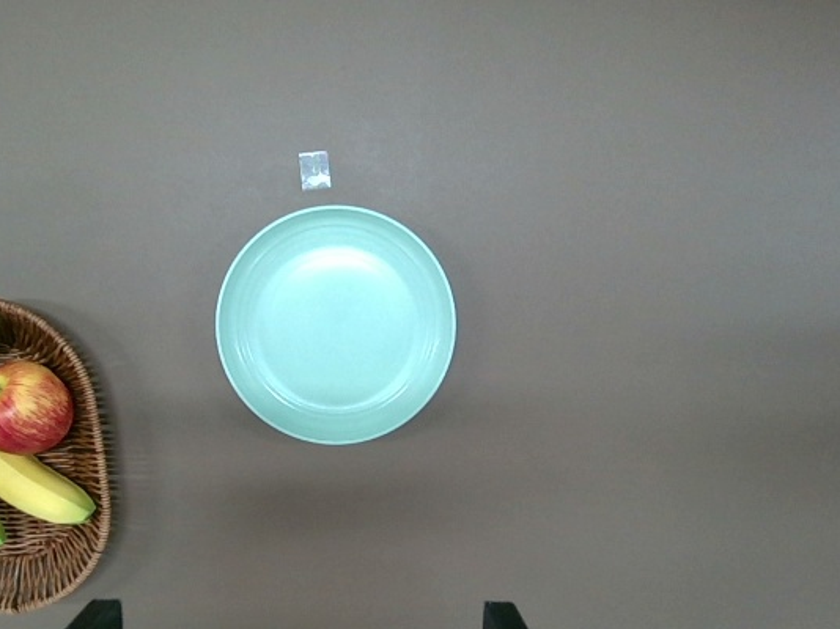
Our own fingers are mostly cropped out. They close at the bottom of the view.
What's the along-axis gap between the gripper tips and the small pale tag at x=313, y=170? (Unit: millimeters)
360 mm
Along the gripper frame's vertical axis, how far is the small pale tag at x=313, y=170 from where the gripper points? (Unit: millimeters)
209 mm up
